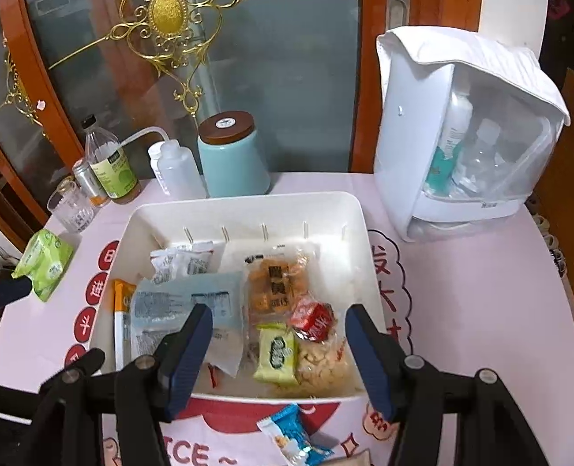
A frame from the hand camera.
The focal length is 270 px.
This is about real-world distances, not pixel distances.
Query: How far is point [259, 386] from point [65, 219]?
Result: 508 mm
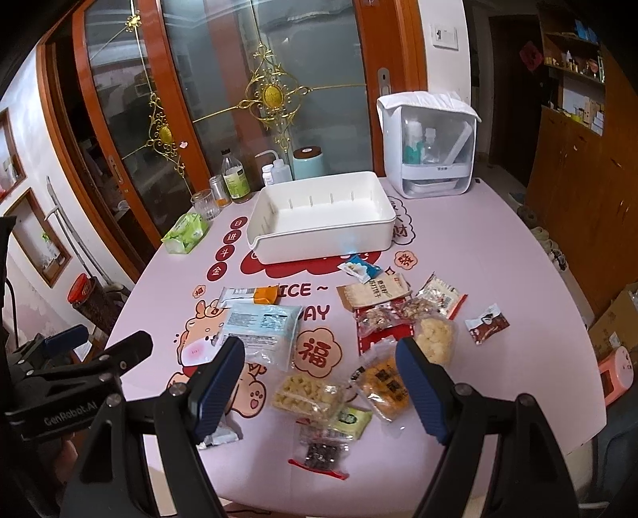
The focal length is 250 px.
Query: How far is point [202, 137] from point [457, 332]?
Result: 927 mm
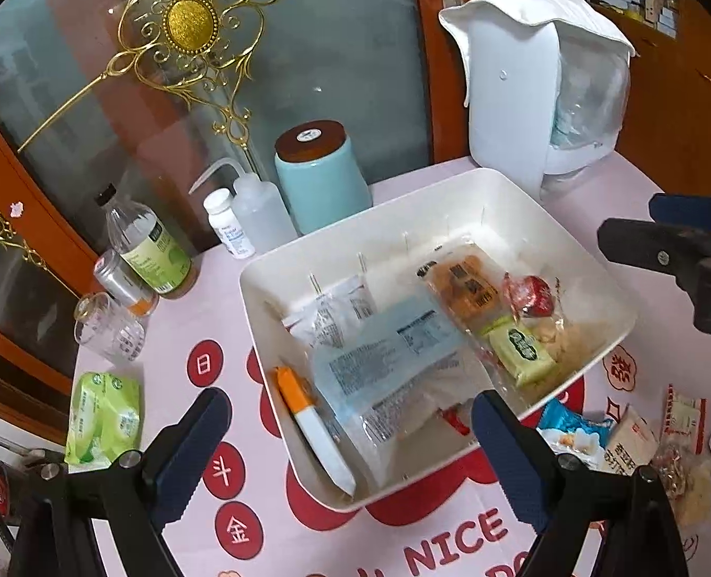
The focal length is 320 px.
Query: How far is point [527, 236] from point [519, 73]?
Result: 193 mm
